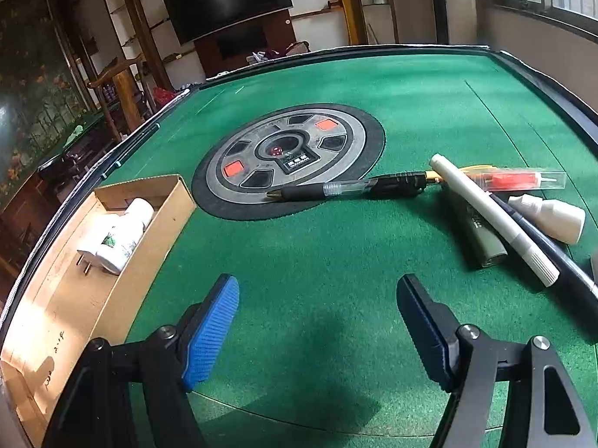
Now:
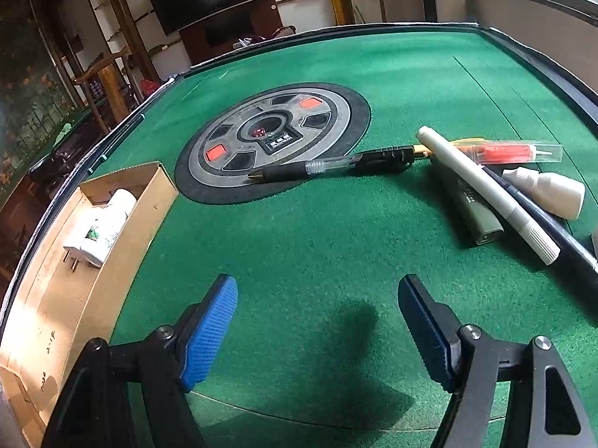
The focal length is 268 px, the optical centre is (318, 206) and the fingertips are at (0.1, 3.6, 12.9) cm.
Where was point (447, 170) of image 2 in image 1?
[457, 197]
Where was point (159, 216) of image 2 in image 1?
[177, 228]
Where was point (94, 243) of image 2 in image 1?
[111, 249]
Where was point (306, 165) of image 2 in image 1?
[323, 186]
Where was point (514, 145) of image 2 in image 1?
[520, 172]
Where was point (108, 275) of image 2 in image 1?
[126, 283]
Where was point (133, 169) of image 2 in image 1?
[152, 180]
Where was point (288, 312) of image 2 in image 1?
[303, 326]
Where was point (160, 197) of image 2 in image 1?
[179, 210]
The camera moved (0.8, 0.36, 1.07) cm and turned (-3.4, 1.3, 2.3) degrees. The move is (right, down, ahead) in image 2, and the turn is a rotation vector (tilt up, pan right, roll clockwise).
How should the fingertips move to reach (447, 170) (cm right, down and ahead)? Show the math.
Match in image 1: (457, 197)
Lens distortion: too large to triangulate
Depth by eye: about 16.8 cm
Right of the camera: about 8.9 cm
Down from the camera: about -2.4 cm
From the fingertips = (right, down, depth) - fingertips = (8.9, -2.4, 16.8) - (0.1, 3.6, 12.9) = (8.8, -6.0, 3.9) cm
Would the fingertips close on that exact spot? no
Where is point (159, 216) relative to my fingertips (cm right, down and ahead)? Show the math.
Match in image 1: (177, 228)
Lens distortion: too large to triangulate
Depth by eye: about 21.3 cm
Right of the camera: about -14.5 cm
Down from the camera: about 0.9 cm
From the fingertips = (right, down, depth) - fingertips = (-14.5, 0.9, 21.3) - (0.1, 3.6, 12.9) = (-14.6, -2.7, 8.4) cm
Would the fingertips close on that exact spot? no
